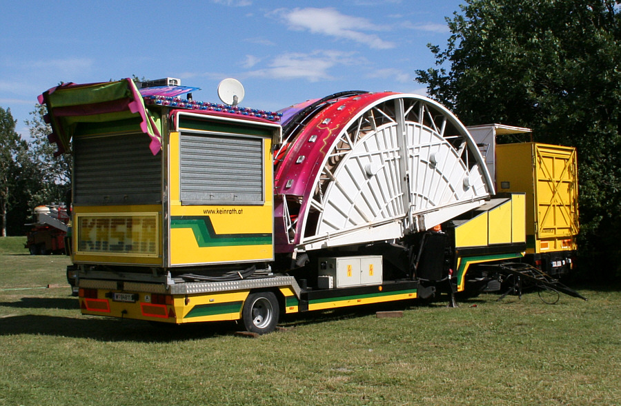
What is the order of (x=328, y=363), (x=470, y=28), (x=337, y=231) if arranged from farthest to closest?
(x=470, y=28), (x=337, y=231), (x=328, y=363)

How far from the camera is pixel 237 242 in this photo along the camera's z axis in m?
10.5

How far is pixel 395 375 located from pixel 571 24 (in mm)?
17128

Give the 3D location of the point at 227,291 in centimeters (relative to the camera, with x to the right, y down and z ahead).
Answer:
(-121, 129, 1023)

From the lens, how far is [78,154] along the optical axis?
11.0 metres

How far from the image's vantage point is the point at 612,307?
547 inches

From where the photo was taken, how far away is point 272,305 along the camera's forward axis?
10977 mm

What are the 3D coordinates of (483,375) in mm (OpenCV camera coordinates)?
(1855, 1851, 7531)

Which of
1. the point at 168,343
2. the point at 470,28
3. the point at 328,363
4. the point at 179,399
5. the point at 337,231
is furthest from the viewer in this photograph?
the point at 470,28

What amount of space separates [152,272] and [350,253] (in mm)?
4365

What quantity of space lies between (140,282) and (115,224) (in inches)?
38.5

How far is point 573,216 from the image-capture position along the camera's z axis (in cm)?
1833

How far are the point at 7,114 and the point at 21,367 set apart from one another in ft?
229

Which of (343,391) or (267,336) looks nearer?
(343,391)

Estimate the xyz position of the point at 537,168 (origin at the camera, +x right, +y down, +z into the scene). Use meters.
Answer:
(5.46, -0.83, 16.91)

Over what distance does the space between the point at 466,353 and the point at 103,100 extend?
19.4 ft

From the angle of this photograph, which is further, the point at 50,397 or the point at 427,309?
the point at 427,309

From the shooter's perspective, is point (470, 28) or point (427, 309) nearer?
point (427, 309)

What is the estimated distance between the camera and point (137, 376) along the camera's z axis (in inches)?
299

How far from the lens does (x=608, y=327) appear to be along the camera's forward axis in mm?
11000

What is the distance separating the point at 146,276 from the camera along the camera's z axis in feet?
33.0

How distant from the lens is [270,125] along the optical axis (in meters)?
11.0

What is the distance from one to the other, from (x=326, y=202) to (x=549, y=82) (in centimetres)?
1240
